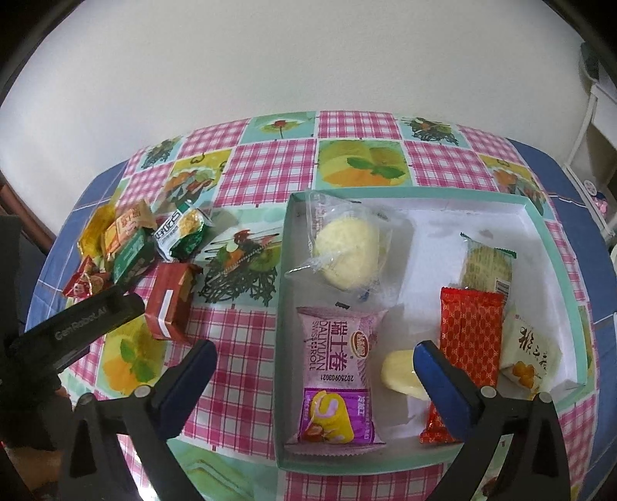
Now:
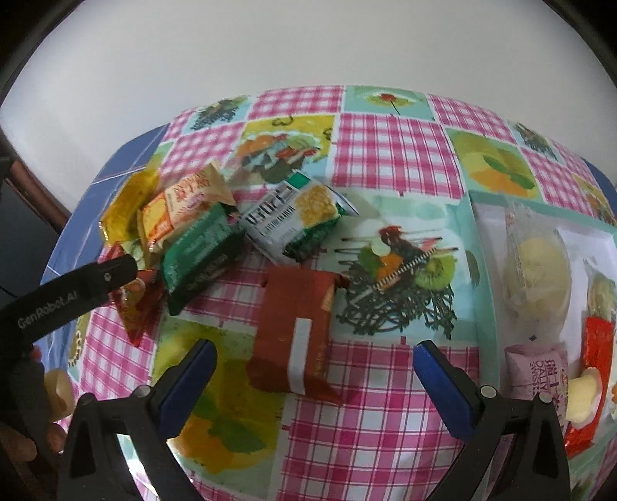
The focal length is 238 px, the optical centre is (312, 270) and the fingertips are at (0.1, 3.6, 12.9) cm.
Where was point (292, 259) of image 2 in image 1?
[176, 258]
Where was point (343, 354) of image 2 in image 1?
[197, 315]
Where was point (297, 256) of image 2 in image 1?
[180, 256]
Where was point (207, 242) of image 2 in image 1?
[133, 252]
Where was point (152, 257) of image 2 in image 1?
[109, 264]
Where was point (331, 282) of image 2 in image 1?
[186, 268]
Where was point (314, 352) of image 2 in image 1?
[171, 309]
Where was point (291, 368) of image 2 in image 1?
[159, 320]
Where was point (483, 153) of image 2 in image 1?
[348, 156]
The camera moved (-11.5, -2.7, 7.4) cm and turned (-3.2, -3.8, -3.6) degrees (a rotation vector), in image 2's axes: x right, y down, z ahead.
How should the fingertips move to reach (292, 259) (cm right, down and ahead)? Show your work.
Same point in image 1: (176, 258)
Lens distortion: too large to triangulate
Depth by eye ≈ 15.3 cm
Right of the camera = (x - centre x) · depth / focal length = (292 - 312) · 15.3 / 238 = -1.3 cm
Down from the camera = (y - centre y) · depth / focal length = (259 - 270) · 15.3 / 238 = -0.7 cm
Offset = (right, down, depth) - fingertips = (-1.3, -0.7, 15.3) - (0.1, 3.6, 12.9) = (-1.4, -4.3, 2.4) cm
If I closed now, would that point be between the fingertips? no
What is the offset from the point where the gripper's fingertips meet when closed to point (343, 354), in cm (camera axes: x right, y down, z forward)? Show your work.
Same point in image 1: (197, 315)
Lens distortion: too large to triangulate
Depth by eye ≈ 13.8 cm
Right of the camera ≈ 1.9 cm
Down from the camera ≈ 5.2 cm
Offset = (right, down, depth) - fingertips = (1.9, 5.2, 13.8) - (0.1, 3.6, 12.9) = (1.8, 1.6, 0.9) cm
If I closed now, would that point be between the fingertips? maybe
